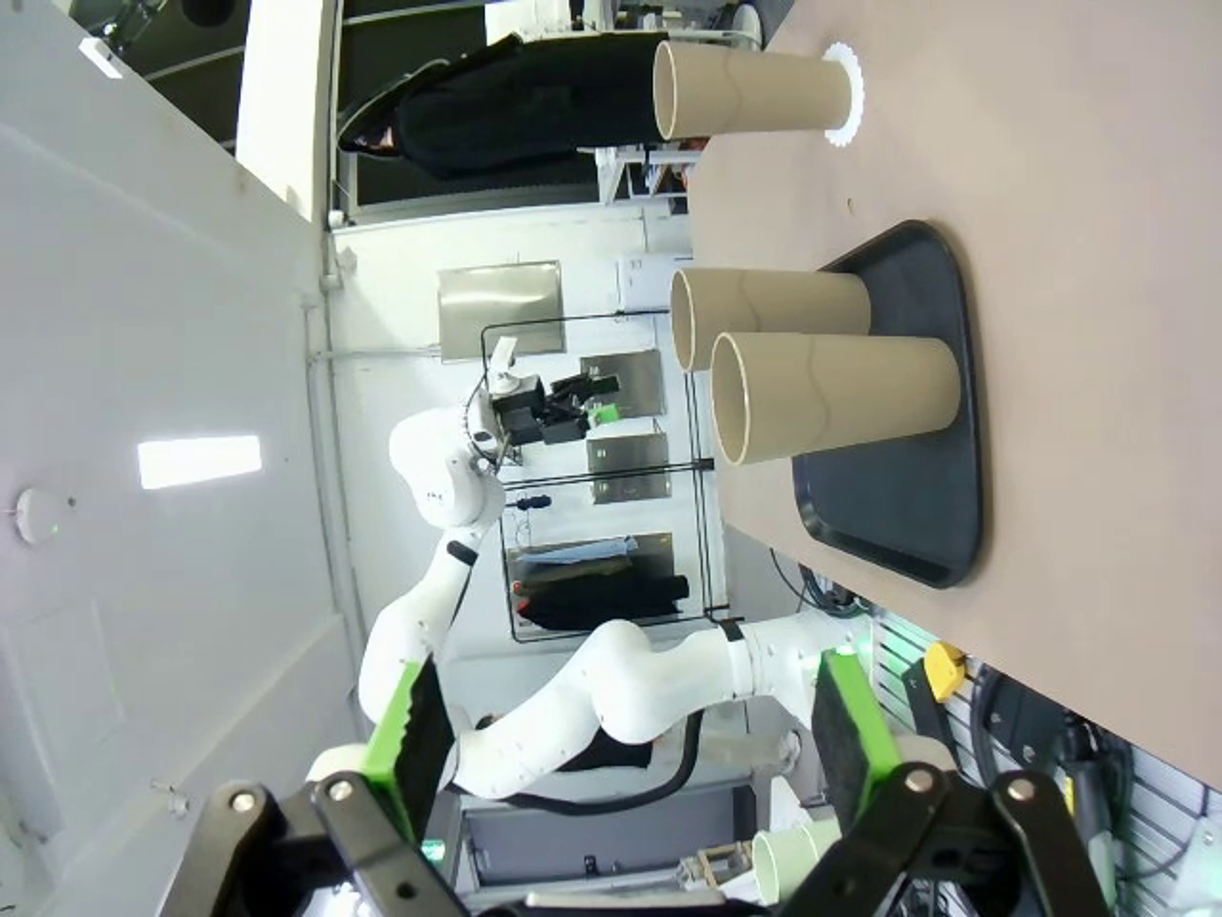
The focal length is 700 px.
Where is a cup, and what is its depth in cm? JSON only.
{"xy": [715, 300], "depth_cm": 52.2}
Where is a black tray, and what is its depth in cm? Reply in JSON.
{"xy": [898, 505], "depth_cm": 53.5}
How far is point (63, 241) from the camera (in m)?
1.705
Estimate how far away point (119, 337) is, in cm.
210.2
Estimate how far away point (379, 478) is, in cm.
454.0
